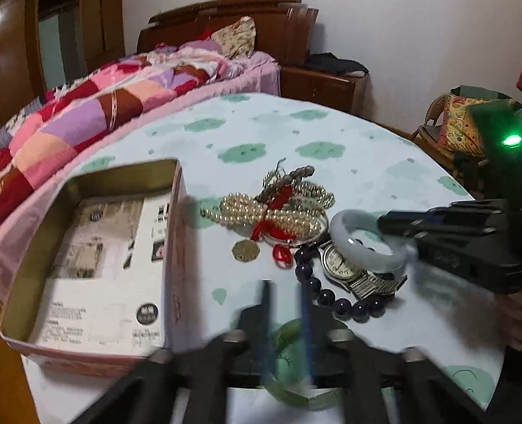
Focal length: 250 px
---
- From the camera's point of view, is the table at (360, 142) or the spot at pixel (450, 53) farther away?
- The spot at pixel (450, 53)
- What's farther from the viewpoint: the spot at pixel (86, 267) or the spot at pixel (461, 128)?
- The spot at pixel (461, 128)
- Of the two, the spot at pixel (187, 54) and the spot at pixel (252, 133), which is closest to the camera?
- The spot at pixel (252, 133)
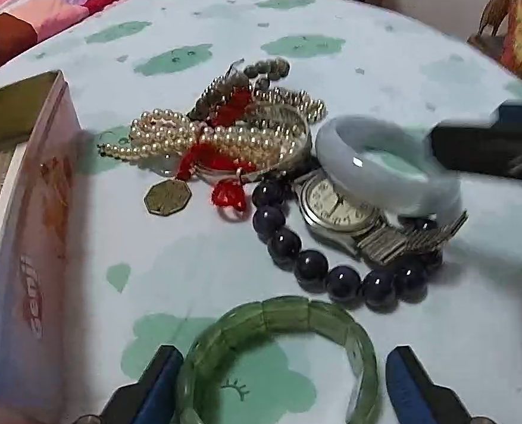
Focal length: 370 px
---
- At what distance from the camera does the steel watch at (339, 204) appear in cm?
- About 15.3 centimetres
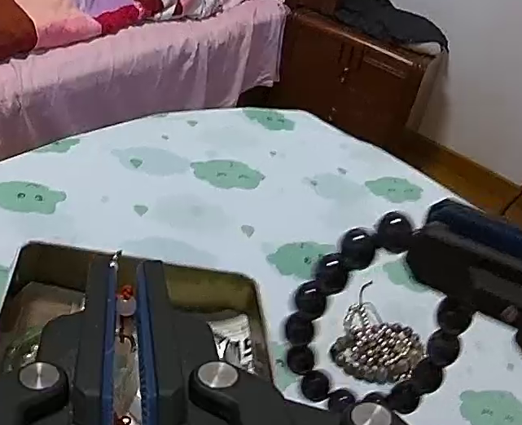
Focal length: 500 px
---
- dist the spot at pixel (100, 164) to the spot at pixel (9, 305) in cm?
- About 19.3 centimetres
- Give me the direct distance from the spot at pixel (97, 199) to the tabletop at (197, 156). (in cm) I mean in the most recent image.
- About 12.1 centimetres
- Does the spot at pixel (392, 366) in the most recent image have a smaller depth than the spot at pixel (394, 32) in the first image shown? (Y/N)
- Y
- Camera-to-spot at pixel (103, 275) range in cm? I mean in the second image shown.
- About 14.4 centimetres
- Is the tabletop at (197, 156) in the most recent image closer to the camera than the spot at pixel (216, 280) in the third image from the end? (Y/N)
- N
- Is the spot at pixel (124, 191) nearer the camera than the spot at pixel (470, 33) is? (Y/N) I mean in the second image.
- Y
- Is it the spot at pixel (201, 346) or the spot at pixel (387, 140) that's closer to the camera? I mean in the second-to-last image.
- The spot at pixel (201, 346)
